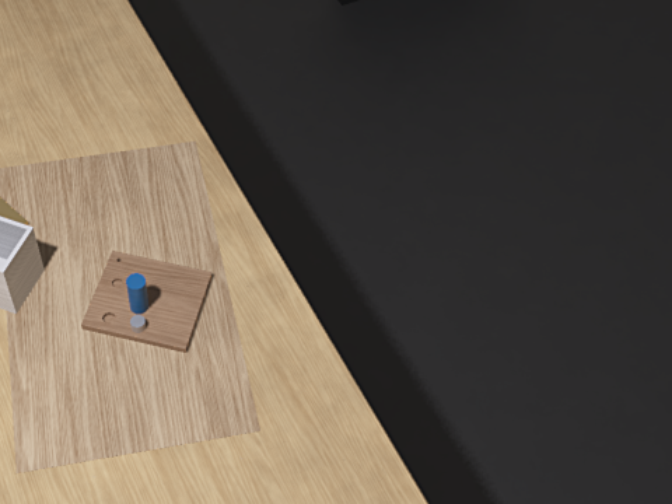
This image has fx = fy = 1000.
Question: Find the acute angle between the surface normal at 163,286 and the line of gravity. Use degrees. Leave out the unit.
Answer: 0

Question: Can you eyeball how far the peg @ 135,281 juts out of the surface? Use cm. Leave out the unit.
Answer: 5.2

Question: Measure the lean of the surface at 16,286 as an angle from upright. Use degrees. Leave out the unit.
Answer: 0

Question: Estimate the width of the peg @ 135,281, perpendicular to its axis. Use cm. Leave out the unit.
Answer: 2.2

